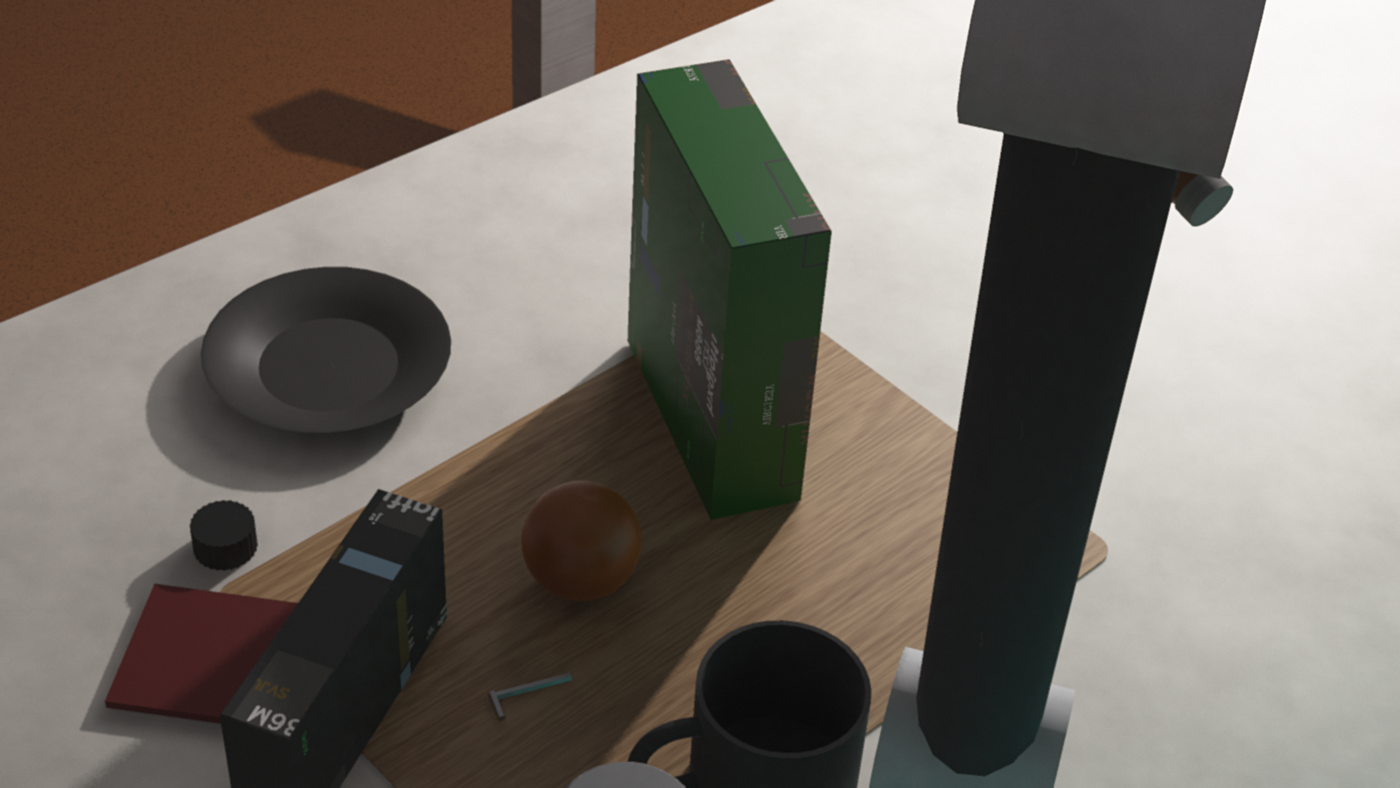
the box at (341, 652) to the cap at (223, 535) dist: 0.179 m.
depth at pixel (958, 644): 0.905 m.
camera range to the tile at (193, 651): 1.196 m.
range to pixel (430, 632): 1.209 m.
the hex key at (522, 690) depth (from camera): 1.190 m.
